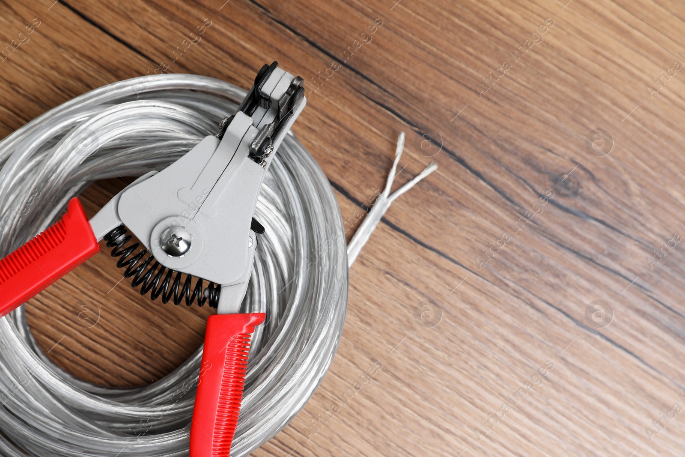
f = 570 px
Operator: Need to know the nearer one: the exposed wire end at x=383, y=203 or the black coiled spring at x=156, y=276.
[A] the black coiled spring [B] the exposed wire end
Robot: A
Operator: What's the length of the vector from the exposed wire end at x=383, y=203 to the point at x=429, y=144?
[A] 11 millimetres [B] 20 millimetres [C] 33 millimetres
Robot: C
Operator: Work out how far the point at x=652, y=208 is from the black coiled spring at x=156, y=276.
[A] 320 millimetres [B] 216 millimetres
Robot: B
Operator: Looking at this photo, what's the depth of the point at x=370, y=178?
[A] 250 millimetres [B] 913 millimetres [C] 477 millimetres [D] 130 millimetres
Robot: A
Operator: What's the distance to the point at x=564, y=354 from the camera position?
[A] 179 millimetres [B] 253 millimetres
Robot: B
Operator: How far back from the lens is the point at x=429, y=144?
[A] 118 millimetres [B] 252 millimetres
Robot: B
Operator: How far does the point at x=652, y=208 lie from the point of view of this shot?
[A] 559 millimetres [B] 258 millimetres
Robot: B
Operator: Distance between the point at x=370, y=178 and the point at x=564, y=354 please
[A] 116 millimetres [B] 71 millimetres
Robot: A
